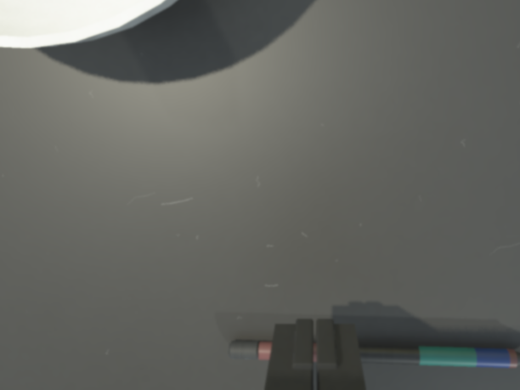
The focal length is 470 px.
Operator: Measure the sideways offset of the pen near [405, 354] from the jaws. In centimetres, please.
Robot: 3.8 cm right
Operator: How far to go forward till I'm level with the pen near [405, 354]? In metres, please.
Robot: 0.034 m
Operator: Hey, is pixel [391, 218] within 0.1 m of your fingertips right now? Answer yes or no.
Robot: yes
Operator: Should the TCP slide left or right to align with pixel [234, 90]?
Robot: left
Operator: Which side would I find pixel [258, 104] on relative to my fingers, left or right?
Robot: left
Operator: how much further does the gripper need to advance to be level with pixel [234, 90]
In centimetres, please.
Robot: 4.4 cm
